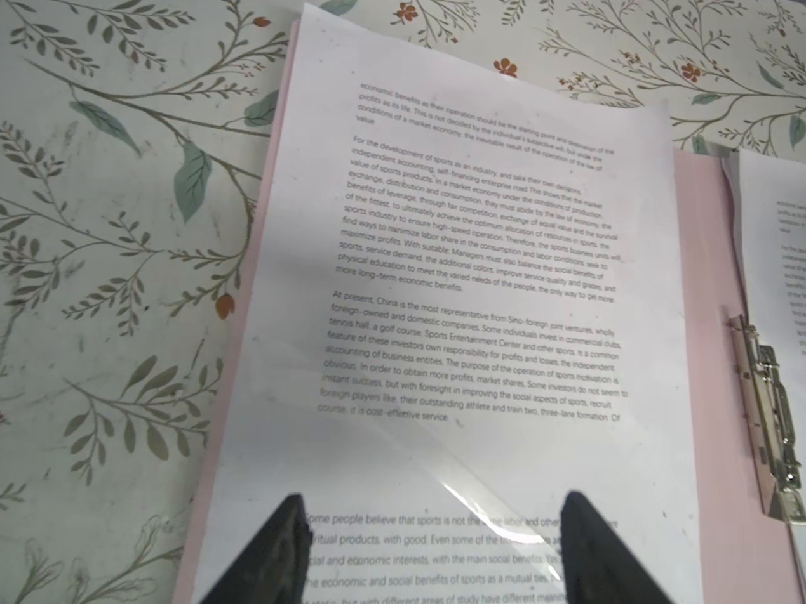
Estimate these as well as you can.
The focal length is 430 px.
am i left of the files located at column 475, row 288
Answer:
Yes
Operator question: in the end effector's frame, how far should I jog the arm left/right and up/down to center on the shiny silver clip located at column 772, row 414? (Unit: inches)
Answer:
Right 7.2 in and down 3.0 in
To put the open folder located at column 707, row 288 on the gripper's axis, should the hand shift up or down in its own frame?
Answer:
Down
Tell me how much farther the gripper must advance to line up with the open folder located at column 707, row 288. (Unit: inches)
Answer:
6.0 in
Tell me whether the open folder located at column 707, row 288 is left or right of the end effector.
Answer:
Right
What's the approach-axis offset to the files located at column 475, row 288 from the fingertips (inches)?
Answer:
5.2 in
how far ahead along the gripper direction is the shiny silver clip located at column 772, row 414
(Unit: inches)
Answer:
4.3 in
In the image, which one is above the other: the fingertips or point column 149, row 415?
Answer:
Point column 149, row 415
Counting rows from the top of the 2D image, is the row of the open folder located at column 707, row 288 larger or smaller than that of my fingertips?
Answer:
Smaller
